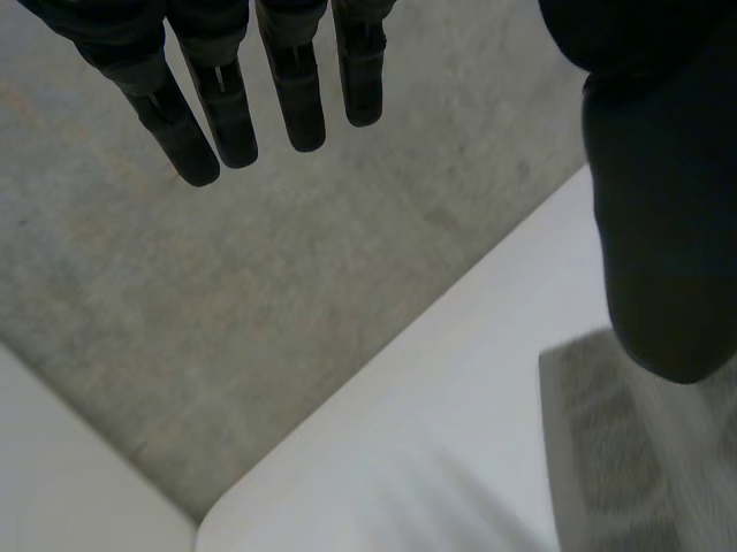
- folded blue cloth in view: No.
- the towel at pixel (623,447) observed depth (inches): 11.6
